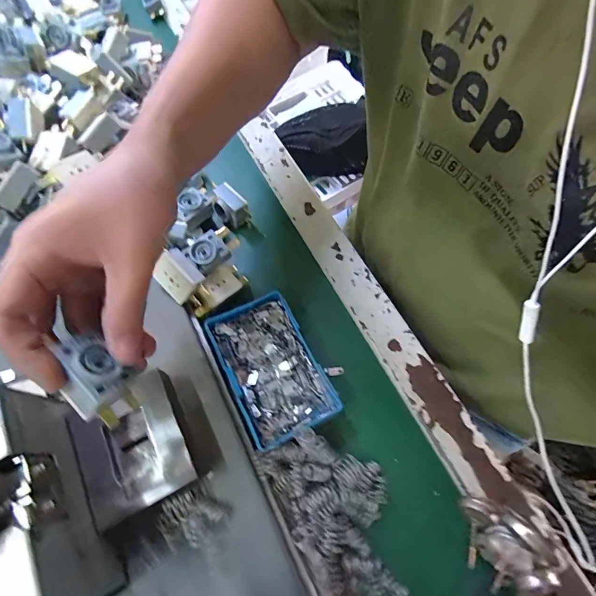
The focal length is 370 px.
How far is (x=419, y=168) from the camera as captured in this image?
0.943ft

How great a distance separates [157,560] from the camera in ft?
0.78

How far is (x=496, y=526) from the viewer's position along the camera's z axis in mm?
229

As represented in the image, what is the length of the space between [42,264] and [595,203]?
276 millimetres

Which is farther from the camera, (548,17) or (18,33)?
(18,33)

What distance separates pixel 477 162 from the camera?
0.816ft

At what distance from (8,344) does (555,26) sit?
0.30 meters

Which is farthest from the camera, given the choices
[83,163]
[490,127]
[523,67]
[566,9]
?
[83,163]

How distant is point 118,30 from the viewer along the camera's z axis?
1.487 feet

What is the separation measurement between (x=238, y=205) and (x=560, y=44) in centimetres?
26.2

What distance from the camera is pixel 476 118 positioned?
0.759 feet

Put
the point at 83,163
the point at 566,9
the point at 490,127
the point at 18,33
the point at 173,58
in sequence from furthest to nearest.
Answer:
the point at 18,33 → the point at 83,163 → the point at 173,58 → the point at 490,127 → the point at 566,9

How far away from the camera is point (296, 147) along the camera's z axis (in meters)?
0.63

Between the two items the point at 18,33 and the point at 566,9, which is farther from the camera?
the point at 18,33

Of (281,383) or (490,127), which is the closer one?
(490,127)

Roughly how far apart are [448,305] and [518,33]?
200 millimetres

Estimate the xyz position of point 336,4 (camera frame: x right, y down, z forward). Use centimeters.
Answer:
(2.8, -21.8, 27.4)

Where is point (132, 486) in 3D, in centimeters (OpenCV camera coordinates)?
(-10.7, 12.2, 23.9)

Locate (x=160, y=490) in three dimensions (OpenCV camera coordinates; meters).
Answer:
(-0.087, 0.122, 0.235)

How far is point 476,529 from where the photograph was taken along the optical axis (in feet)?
0.77

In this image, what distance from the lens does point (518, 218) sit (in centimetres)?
24.1

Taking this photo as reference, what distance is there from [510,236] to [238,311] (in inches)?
8.47

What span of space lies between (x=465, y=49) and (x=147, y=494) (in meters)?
0.34
